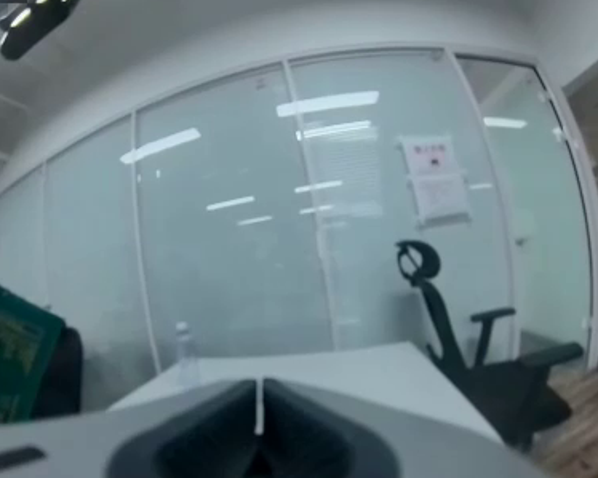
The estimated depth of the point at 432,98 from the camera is 130.4cm.
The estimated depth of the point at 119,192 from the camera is 136.4cm.
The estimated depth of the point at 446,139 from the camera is 127.1cm.
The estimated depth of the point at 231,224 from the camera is 128.2cm.
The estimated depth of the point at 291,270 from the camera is 123.6cm.
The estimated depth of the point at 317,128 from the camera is 131.7cm.
